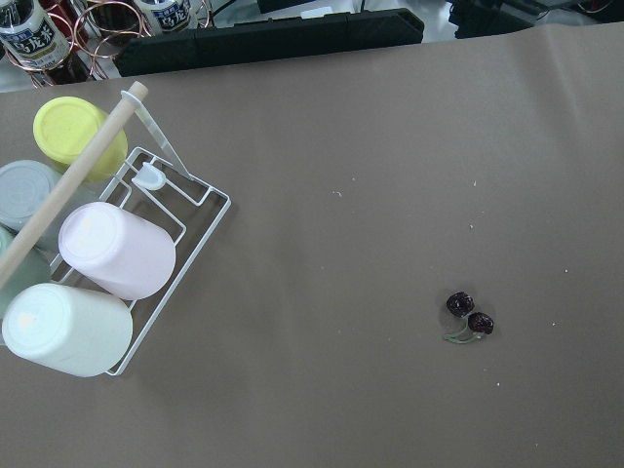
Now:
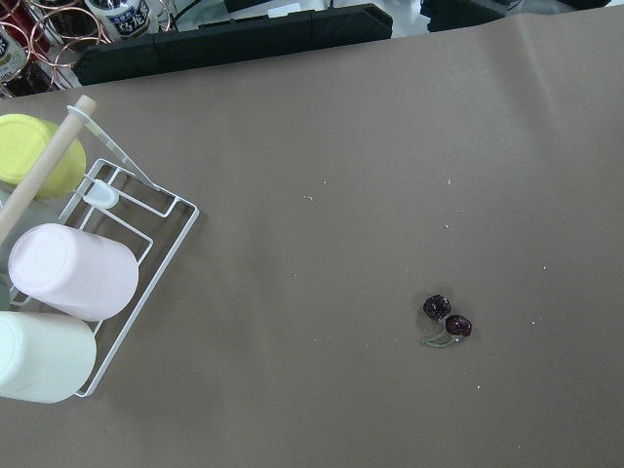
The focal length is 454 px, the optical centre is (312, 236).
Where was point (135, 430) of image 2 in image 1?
[161, 410]
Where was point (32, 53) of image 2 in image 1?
[75, 43]
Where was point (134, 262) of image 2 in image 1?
[172, 246]
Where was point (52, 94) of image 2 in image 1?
[91, 83]
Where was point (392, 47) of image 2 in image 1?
[422, 51]
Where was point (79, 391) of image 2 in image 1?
[110, 369]
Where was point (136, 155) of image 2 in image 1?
[173, 144]
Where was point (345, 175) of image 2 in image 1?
[373, 172]
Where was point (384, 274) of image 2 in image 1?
[409, 270]
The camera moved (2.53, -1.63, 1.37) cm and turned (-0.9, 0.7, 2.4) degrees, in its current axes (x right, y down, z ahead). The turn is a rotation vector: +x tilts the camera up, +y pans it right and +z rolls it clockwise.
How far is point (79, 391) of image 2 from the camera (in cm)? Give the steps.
Match in image 1: (110, 369)
Lens distortion: small
Corrected for the turn = (110, 369) rotated by (0.9, -0.7, -2.4) degrees = (110, 370)
Disparity in x = 110 − 79 = 31 px
Pixels from centre = 110 − 312 = -202 px
Depth = (focal length × move right − pixels from centre × move ahead) ÷ disparity = (454 × 2.53 − (-202) × 1.37) ÷ 31 = (1148.62 − (-276.74)) ÷ 31 = 1425.36 ÷ 31 = 46.0 cm
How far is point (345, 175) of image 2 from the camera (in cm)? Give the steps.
Match in image 1: (373, 172)
Lens distortion: small
Corrected for the turn = (373, 172) rotated by (0.9, -0.7, -2.4) degrees = (365, 162)
Disparity in x = 365 − 345 = 20 px
Pixels from centre = 365 − 312 = 53 px
Depth = (focal length × move right − pixels from centre × move ahead) ÷ disparity = (454 × 2.53 − 53 × 1.37) ÷ 20 = (1148.62 − 72.61) ÷ 20 = 1076.01 ÷ 20 = 53.8 cm
